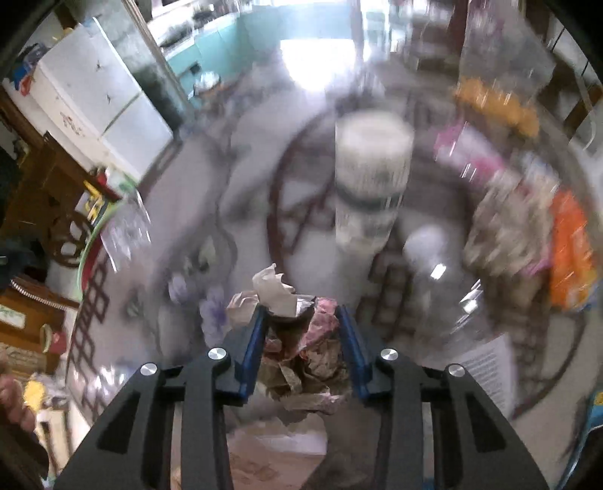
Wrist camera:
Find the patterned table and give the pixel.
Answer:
(196, 196)
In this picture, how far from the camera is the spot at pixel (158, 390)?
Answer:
5.6 centimetres.
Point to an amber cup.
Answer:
No amber cup in view.
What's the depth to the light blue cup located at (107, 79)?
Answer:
No light blue cup in view.
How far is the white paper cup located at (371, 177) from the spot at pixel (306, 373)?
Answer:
12.0 centimetres.
